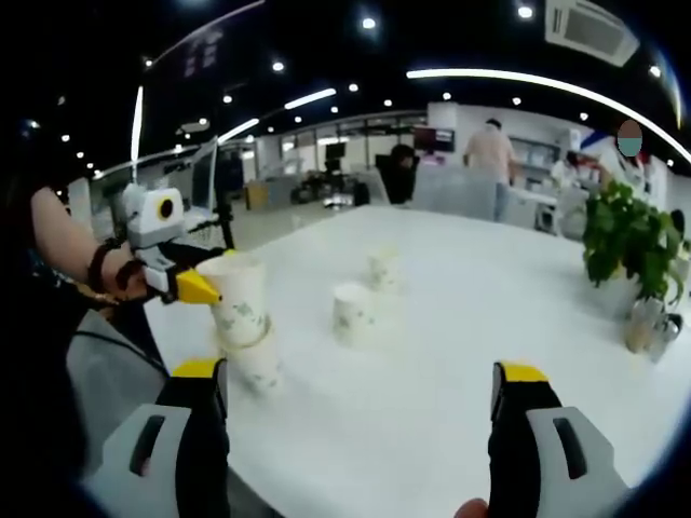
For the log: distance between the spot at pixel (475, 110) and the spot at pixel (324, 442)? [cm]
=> 567.4
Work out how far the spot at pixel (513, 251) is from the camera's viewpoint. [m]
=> 0.640
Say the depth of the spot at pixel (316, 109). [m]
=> 5.131
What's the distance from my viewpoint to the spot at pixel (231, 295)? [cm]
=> 18.2
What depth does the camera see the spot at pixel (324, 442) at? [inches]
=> 7.5
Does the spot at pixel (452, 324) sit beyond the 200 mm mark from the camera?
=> yes
